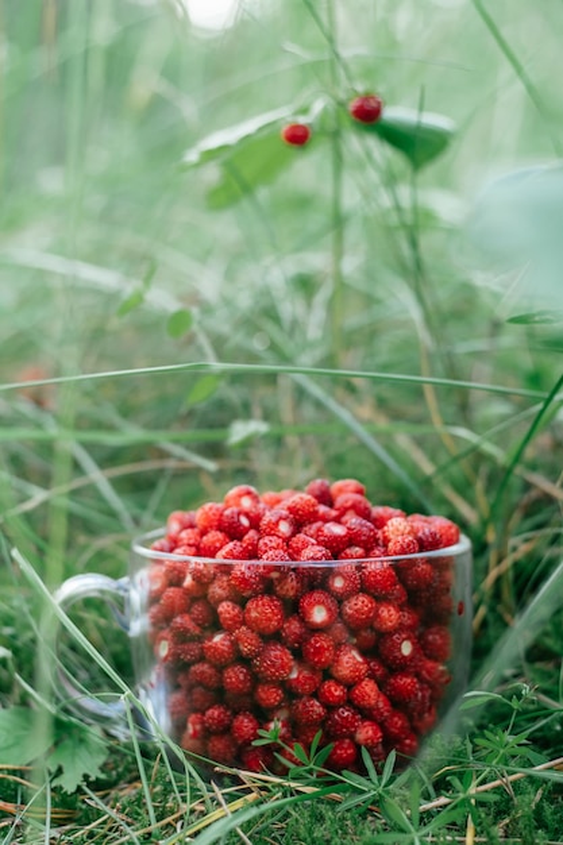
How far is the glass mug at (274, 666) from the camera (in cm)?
39.9
